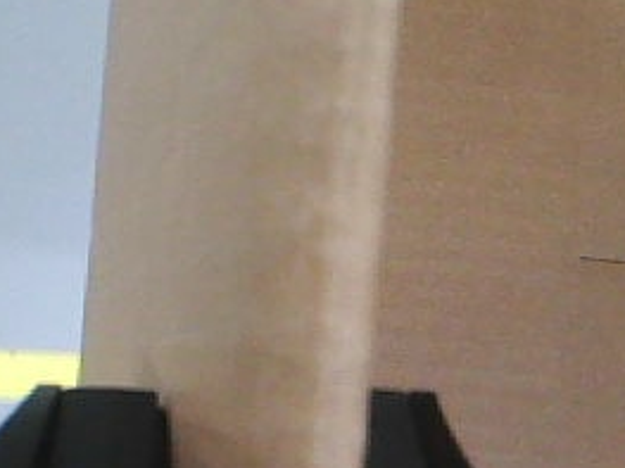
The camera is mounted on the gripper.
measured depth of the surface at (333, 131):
7.8 cm
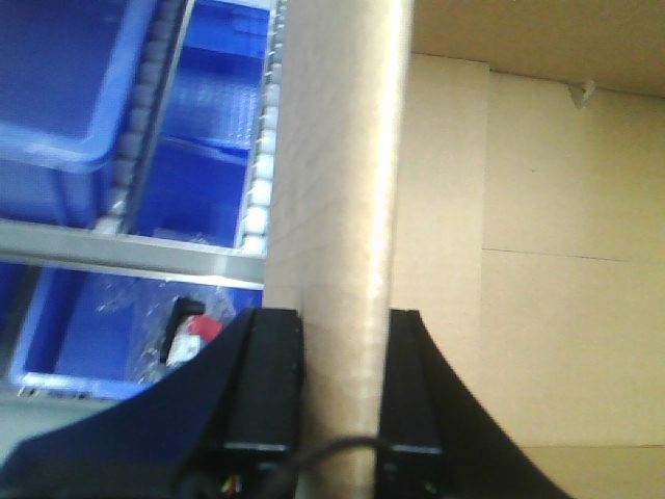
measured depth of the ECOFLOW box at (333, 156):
9.7 cm
